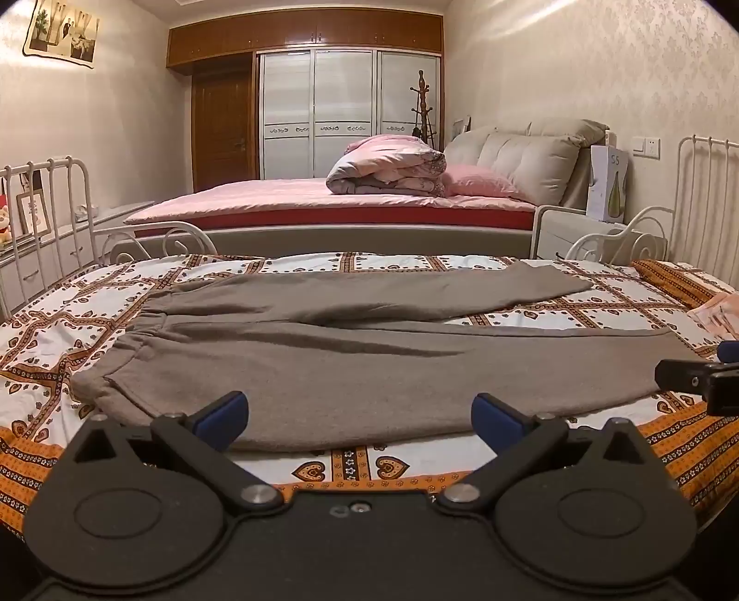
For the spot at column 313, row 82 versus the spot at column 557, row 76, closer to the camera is the spot at column 557, row 76.
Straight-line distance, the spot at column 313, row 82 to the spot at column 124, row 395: four hundred fourteen centimetres.
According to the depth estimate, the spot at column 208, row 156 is three hundred eighty-nine centimetres from the camera.
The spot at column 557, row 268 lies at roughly seventy-eight centimetres from the camera.
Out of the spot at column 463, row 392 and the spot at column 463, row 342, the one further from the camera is the spot at column 463, row 342.
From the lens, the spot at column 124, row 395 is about twenty-nine centimetres away.
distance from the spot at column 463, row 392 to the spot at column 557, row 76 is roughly two hundred ten centimetres
